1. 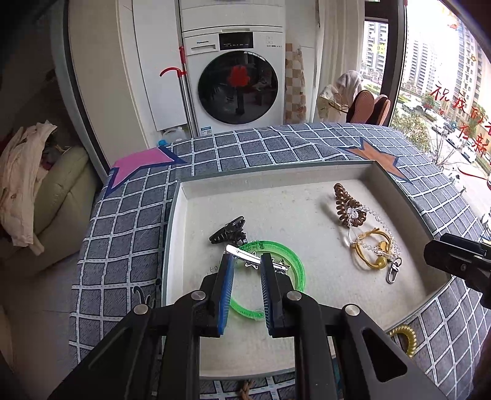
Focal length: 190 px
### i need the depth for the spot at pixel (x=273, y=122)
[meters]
1.213

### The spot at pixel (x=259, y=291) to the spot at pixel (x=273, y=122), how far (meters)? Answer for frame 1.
1.268

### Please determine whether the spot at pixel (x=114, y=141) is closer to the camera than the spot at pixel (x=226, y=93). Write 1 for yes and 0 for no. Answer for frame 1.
1

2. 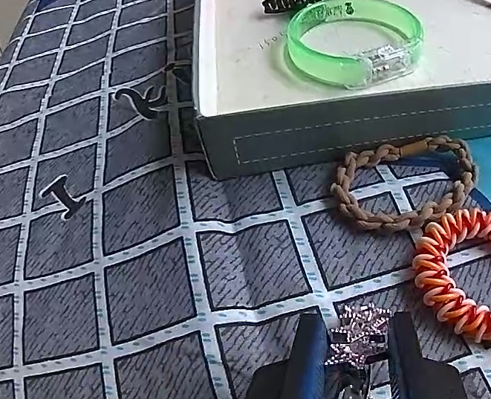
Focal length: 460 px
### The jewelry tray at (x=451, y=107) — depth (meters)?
0.173

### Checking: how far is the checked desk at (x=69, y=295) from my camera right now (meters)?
0.179

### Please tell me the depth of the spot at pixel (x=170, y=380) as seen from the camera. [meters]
0.147

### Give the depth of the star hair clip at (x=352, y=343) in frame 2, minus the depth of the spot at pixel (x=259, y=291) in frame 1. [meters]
-0.028

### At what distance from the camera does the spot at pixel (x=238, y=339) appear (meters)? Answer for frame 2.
0.150

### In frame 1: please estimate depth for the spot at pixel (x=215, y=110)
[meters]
1.042

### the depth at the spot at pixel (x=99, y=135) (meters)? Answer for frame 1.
0.666

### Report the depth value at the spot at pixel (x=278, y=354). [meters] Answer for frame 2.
0.147

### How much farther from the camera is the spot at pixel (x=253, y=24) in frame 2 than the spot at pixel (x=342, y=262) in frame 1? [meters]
0.101

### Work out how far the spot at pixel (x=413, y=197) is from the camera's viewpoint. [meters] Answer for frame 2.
0.175

